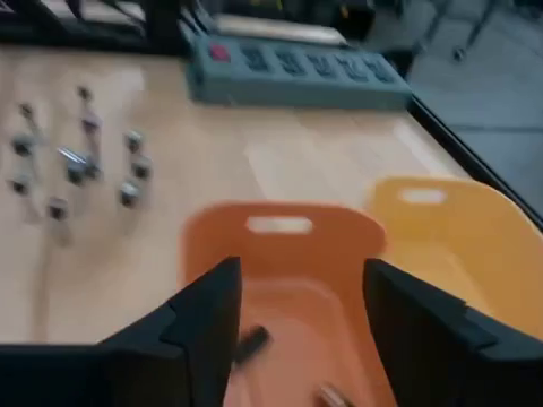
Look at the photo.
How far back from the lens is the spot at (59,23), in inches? 17.8
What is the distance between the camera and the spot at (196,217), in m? 0.223
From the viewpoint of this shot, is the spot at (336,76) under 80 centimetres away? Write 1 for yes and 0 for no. 1
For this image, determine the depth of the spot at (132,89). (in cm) 44.6
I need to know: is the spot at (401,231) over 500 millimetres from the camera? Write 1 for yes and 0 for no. 0
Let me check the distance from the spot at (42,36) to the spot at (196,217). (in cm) 39.8
